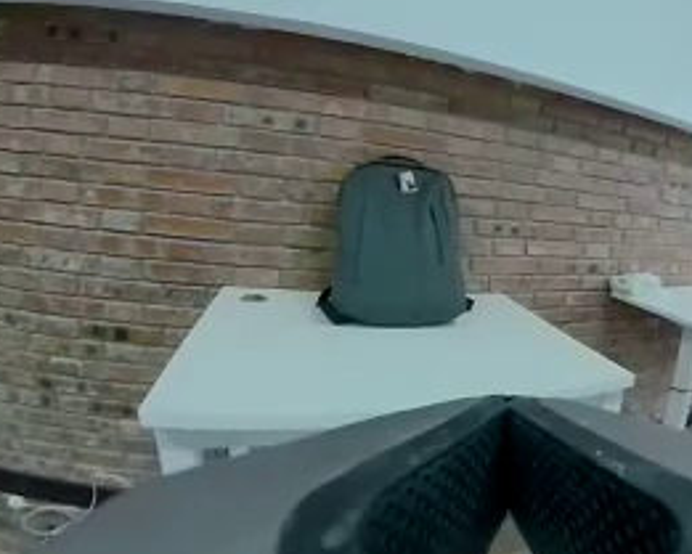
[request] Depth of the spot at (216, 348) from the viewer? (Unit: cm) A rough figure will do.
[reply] 76 cm.
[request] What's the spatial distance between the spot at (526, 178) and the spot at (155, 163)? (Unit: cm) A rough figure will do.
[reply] 105 cm.
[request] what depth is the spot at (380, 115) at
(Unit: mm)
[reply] 1047 mm.
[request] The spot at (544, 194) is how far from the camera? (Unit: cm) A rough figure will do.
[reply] 113 cm.
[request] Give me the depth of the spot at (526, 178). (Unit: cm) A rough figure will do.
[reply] 111 cm.
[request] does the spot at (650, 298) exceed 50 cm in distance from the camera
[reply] Yes.
